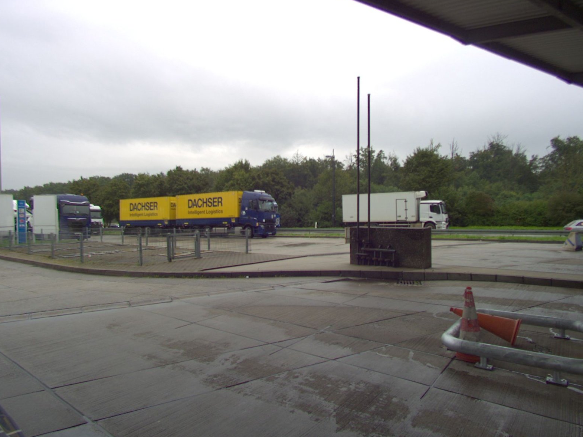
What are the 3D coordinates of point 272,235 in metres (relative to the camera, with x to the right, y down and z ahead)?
(-1.64, 1.39, 31.26)

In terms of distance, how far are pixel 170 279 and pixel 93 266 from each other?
11.6ft

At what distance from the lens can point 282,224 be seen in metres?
50.9

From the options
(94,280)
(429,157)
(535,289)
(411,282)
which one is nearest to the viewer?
(535,289)

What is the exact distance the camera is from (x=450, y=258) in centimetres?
1405

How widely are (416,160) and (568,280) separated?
38733 millimetres

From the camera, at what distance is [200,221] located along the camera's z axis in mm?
33831

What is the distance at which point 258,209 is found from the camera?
30499 millimetres

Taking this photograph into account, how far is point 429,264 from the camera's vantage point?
387 inches

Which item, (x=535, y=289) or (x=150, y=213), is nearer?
(x=535, y=289)

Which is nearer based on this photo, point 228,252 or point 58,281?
point 58,281

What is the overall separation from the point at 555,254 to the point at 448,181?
30432 mm

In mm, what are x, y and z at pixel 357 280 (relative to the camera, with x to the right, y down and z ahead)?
(1667, 1509, 9418)

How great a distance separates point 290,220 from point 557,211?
2944cm

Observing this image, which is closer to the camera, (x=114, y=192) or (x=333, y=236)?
(x=333, y=236)

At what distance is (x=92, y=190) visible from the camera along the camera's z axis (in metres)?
73.2

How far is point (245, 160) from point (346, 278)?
162 ft

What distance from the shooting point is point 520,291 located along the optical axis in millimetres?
7446

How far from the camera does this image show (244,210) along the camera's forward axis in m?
31.1

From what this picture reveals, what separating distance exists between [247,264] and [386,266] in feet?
13.5

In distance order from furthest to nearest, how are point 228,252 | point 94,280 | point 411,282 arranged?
point 228,252 > point 94,280 > point 411,282

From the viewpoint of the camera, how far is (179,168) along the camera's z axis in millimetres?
64926

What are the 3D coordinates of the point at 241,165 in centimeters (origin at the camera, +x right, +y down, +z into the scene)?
(-771, -789, 5624)
